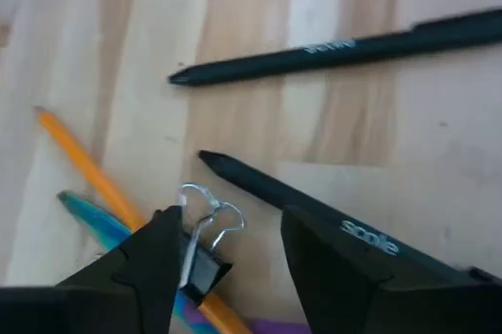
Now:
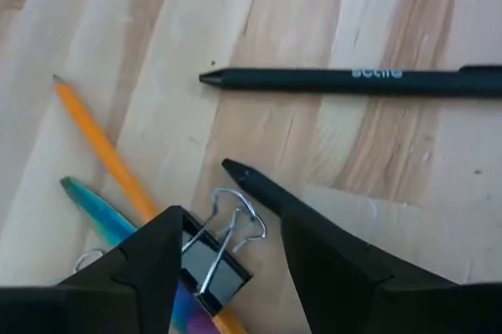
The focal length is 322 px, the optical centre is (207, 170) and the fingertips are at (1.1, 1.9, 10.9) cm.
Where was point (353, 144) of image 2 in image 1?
[319, 117]
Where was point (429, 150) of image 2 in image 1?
[393, 110]
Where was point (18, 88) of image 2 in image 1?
[10, 121]
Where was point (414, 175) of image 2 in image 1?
[381, 137]
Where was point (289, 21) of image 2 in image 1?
[245, 11]
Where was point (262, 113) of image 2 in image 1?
[230, 102]
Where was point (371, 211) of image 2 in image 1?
[343, 178]
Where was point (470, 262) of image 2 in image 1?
[445, 216]
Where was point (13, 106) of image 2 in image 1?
[7, 138]
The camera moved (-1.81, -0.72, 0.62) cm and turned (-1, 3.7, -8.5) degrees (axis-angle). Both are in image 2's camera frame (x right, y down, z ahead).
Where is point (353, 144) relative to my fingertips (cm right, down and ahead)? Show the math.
In image 1: (319, 117)
Lens distortion: small
Corrected for the turn = (319, 117) rotated by (1, -3.7, 8.5) degrees = (303, 128)
Disparity in x = 303 - 353 = -50 px
Pixels from centre = 303 - 207 = 96 px
Depth = (focal length × move right - pixels from centre × move ahead) / disparity = (322 × (-1.81) - 96 × 0.62) / (-50) = (-582.82 - 59.52) / (-50) = -642.34 / (-50) = 12.8 cm
Right of the camera = (x - centre x) × depth / focal length = (353 - 207) × 12.8 / 322 = 5.8 cm
Down from the camera = (y - centre y) × depth / focal length = (144 - 170) × 12.8 / 322 = -1.0 cm
Offset = (right, down, depth) - fingertips = (5.8, -1.0, 12.8) - (1.1, 1.9, 10.9) = (4.7, -2.9, 1.9) cm
Between the fingers? no
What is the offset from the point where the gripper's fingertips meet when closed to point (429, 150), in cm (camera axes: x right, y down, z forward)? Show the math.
In image 1: (393, 110)
Lens distortion: small
Corrected for the turn = (393, 110) rotated by (1, -3.7, 8.5) degrees = (374, 132)
Disparity in x = 374 - 429 = -55 px
Pixels from centre = 374 - 207 = 167 px
Depth = (focal length × move right - pixels from centre × move ahead) / disparity = (322 × (-1.81) - 167 × 0.62) / (-55) = (-582.82 - 103.54) / (-55) = -686.36 / (-55) = 12.5 cm
Right of the camera ≈ 8.8 cm
Down from the camera ≈ -0.8 cm
Offset = (right, down, depth) - fingertips = (8.8, -0.8, 12.5) - (1.1, 1.9, 10.9) = (7.7, -2.7, 1.6) cm
Between the fingers? no
